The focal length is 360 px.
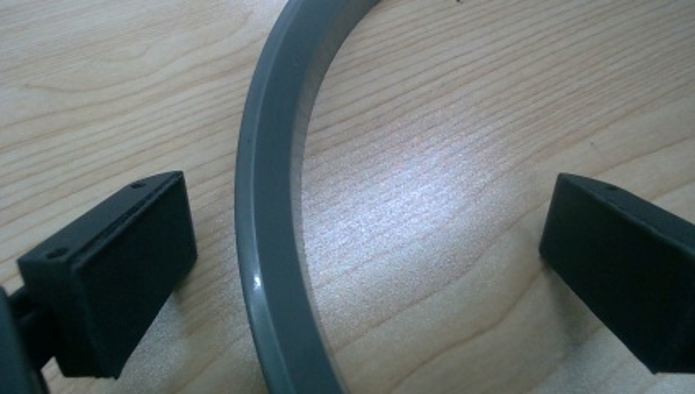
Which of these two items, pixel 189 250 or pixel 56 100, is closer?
pixel 189 250

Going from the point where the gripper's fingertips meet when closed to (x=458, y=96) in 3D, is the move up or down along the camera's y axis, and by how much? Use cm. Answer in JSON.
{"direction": "up", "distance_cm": 2.9}

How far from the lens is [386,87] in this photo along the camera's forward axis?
118 mm

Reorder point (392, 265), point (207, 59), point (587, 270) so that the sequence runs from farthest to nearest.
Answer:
point (207, 59), point (392, 265), point (587, 270)

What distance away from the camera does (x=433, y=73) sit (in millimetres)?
120

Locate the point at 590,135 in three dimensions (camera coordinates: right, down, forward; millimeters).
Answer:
(78, -20, 112)

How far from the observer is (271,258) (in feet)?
0.245

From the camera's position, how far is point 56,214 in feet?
0.327

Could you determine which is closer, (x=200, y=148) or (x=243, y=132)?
(x=243, y=132)

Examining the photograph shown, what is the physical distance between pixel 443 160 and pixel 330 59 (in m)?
0.050

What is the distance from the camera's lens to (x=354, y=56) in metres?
0.122

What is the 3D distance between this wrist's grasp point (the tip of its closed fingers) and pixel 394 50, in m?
0.051

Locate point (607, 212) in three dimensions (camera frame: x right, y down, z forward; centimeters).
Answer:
(5.0, 0.3, 6.8)

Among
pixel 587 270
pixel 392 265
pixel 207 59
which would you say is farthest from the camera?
pixel 207 59

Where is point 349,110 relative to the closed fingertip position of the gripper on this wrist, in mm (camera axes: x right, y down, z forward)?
(-4, -23, 6)

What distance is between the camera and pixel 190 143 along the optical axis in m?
0.109

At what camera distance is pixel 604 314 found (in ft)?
0.233

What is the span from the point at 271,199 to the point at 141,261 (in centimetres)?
2.8

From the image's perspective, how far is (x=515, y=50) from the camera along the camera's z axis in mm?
125

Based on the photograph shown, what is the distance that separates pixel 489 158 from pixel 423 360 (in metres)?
0.061

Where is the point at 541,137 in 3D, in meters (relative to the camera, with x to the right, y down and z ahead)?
(0.061, -0.019, 0.112)

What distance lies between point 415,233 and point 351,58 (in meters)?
0.065

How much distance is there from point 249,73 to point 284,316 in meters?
0.084

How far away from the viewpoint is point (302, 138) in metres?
0.102

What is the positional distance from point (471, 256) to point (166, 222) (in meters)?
0.076

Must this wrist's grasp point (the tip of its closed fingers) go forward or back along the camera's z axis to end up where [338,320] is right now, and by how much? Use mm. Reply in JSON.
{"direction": "back", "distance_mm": 18}

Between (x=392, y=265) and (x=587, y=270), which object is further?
(x=392, y=265)
